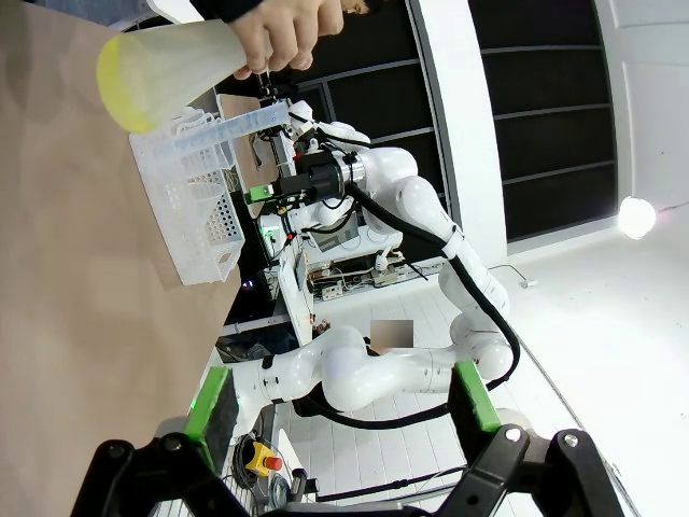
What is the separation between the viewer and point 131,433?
0.367 meters

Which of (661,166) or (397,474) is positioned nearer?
(397,474)

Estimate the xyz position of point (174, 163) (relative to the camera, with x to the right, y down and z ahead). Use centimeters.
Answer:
(-24.9, -15.2, 53.1)

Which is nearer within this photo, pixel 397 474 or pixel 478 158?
pixel 397 474

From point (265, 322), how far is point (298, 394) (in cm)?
126.4

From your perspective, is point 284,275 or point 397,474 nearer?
point 284,275

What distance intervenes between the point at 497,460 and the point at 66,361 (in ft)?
1.228

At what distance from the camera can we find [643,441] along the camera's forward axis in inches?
79.23

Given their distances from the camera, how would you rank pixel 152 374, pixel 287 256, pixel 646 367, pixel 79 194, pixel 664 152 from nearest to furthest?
pixel 79 194
pixel 152 374
pixel 287 256
pixel 646 367
pixel 664 152

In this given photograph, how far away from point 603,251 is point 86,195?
5.301 m

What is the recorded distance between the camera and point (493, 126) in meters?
4.238

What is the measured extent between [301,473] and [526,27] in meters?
5.032

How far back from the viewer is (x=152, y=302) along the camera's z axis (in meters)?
0.505

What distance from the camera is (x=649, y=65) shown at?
119.46 inches

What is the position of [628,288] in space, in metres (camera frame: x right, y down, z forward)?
(3.156, 0.252, 3.483)

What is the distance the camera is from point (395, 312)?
4.575 m

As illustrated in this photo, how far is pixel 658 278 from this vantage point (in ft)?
11.173

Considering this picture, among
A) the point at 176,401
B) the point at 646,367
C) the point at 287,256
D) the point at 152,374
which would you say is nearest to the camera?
the point at 152,374

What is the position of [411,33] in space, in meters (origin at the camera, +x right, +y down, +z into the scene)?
(0.823, -2.738, 4.005)

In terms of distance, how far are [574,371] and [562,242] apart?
2.419 m

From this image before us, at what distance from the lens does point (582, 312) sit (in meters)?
3.449

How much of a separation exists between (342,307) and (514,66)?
146.91 inches

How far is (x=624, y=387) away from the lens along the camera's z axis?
8.184 feet
